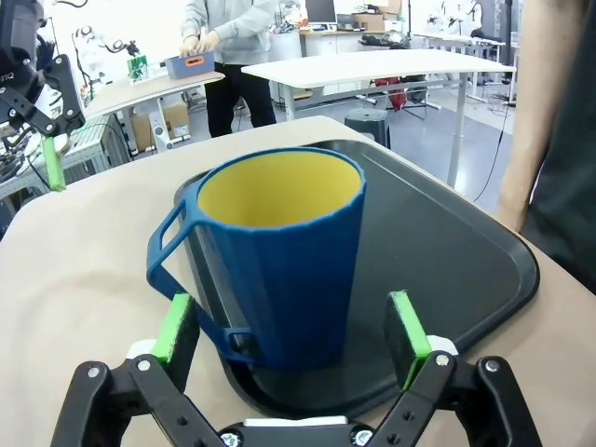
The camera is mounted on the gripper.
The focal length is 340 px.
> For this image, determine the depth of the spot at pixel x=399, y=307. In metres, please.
0.123 m
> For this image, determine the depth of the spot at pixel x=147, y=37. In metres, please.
2.843 m
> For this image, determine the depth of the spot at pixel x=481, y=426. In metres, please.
0.079 m
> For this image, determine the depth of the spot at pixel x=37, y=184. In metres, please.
1.134 m
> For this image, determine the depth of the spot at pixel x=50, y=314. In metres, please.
0.249 m
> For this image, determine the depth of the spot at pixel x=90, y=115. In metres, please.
1.116 m
